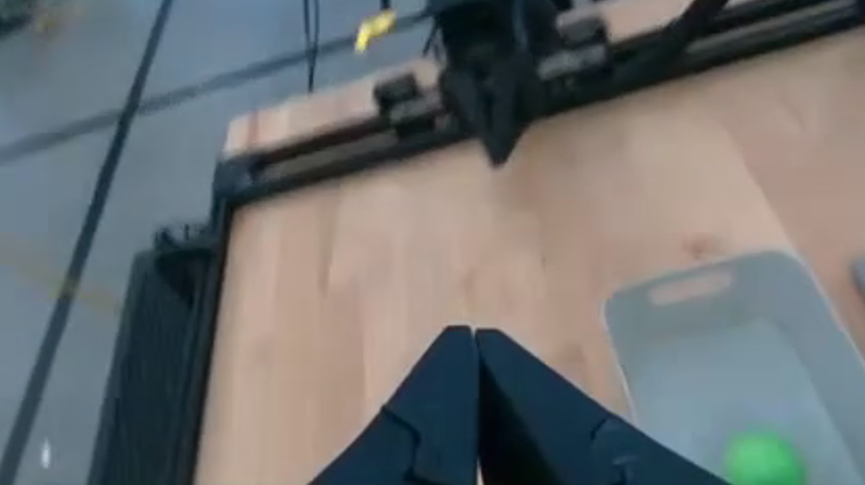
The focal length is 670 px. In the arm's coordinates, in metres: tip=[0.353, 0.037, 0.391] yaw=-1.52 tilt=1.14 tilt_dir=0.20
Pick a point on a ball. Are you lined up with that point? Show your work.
Ball: pixel (764, 461)
Spot straight below the gripper: below the picture
Offset right in the picture ≈ 0.102 m
Offset up in the picture ≈ 0.127 m
Picture right, in the arm's axes = (cos(yaw), sin(yaw)) = (cos(-1.52), sin(-1.52)) = (0.051, -0.999)
Picture up, in the arm's axes = (-sin(yaw), cos(yaw)) = (0.999, 0.051)
Move = offset right × picture right + offset up × picture up = 0.102 × (0.051, -0.999) + 0.127 × (0.999, 0.051) = (0.132, -0.095) m
Goal = tip + move = (0.353, 0.037) + (0.132, -0.095) = (0.485, -0.058) m
Length of the move = √(0.132² + (-0.095)²) = 0.163 m
Lined up (within 0.02 m)? 0.163 ≥ 0.02, so no
